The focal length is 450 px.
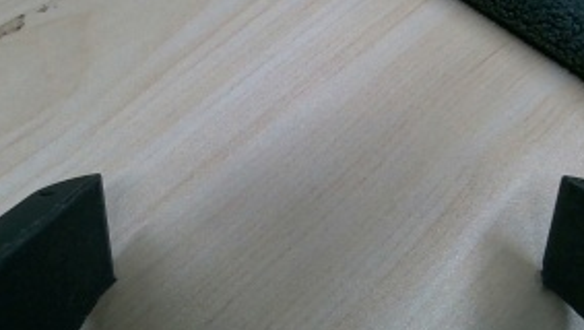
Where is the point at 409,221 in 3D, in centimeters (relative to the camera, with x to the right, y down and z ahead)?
(2.7, 1.3, 10.3)

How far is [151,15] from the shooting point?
0.427ft

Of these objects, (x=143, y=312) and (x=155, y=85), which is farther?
(x=155, y=85)

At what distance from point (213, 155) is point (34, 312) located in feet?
0.18

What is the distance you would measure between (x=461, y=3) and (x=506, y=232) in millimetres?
71

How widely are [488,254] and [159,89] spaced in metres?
0.09

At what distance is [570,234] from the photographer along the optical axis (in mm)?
77

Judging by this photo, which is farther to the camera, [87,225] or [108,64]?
[108,64]

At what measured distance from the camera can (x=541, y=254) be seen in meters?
0.10

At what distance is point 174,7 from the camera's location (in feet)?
0.43

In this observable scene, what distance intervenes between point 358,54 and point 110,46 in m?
0.07

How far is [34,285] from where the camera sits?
0.06 metres

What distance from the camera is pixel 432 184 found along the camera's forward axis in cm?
10.8

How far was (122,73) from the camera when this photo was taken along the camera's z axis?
12.1 cm

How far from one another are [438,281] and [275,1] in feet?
0.30

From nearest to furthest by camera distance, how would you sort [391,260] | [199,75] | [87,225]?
[87,225]
[391,260]
[199,75]

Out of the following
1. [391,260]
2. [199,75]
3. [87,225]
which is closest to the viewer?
[87,225]

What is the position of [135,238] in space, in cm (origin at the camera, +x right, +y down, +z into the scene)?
(-3.6, 1.7, 10.1)

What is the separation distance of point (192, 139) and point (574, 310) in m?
0.09

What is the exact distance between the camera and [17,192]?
0.10 metres

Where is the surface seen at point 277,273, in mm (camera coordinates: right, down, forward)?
(-3, 24, 98)

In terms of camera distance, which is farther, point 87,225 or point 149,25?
point 149,25

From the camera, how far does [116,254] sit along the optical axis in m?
0.10
